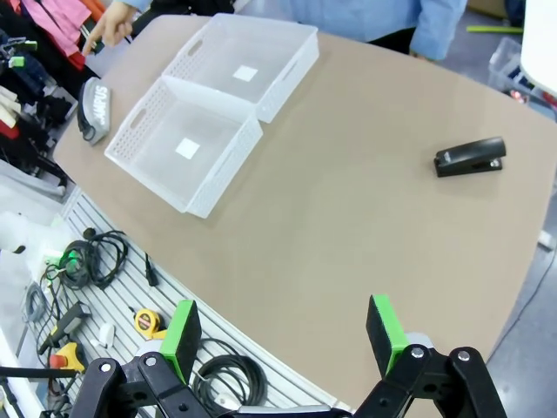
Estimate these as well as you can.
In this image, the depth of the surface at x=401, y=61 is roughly 21.3 in.
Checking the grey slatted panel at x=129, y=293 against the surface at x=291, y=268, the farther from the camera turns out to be the grey slatted panel at x=129, y=293.
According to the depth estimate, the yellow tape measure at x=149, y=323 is 25.1 in from the camera.
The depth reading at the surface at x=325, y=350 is 16.8 in.
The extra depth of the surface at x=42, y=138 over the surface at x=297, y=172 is 68.3 in.
